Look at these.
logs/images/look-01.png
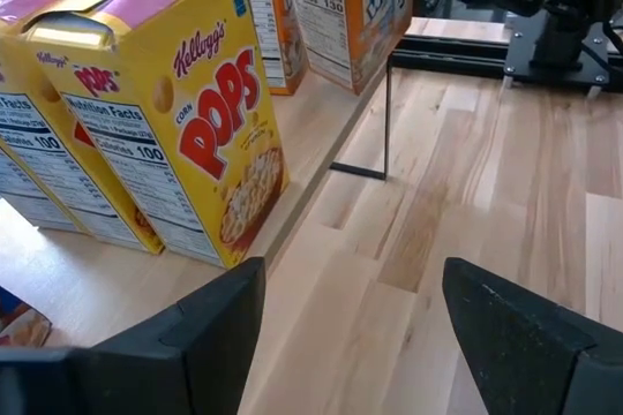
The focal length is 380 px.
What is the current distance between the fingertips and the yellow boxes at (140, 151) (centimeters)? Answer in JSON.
{"answer_cm": 9.2}
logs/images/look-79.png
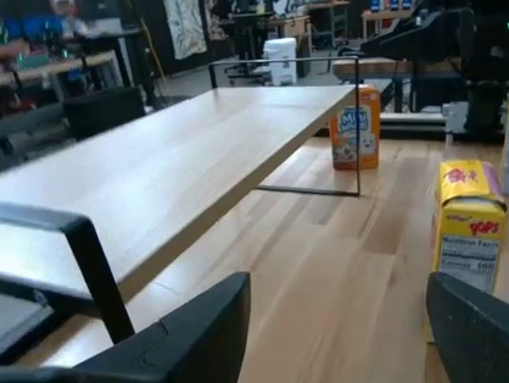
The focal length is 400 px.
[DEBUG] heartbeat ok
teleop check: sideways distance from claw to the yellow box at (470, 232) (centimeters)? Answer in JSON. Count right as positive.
{"right_cm": 9.2}
